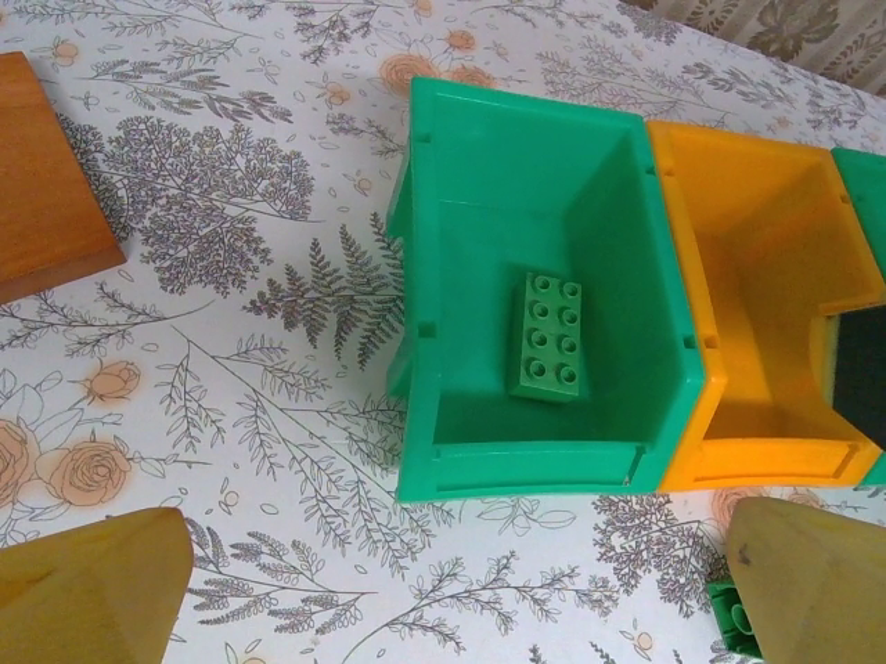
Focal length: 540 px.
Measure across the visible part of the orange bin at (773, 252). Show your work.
Real size ≈ 18.0 cm
Edge pixels: (764, 140), (776, 483)
Size in pixels = sqrt((776 - 764)^2 + (483 - 140)^2) = 343 px
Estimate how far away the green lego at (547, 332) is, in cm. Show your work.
Real size ≈ 6.6 cm
Edge pixels: (542, 399), (552, 276)
Size in pixels = sqrt((552 - 542)^2 + (399 - 276)^2) = 123 px
Depth = focal length * real size / size in pixels = 540 * 6.6 / 123 = 29.0 cm
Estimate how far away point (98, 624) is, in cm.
7.2
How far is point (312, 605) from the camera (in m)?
0.223
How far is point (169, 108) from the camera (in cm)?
29.6
